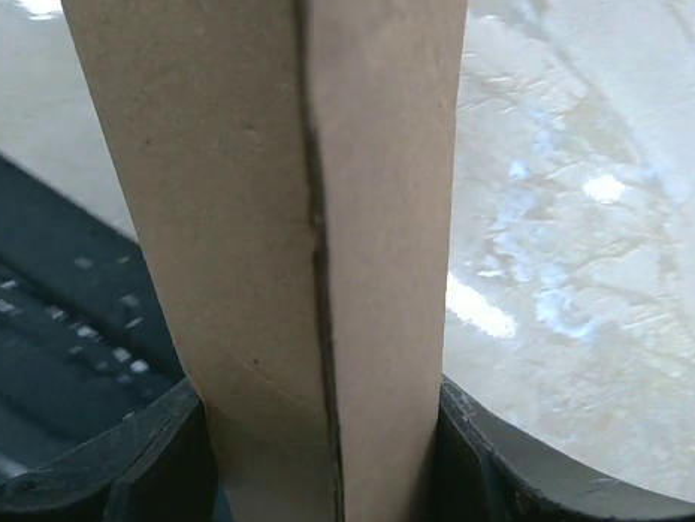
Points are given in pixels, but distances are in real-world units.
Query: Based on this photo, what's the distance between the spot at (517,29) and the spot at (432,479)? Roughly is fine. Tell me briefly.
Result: Approximately 23cm.
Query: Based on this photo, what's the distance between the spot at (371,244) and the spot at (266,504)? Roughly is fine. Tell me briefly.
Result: Approximately 7cm.
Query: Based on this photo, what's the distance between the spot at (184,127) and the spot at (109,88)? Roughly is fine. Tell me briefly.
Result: Approximately 1cm.
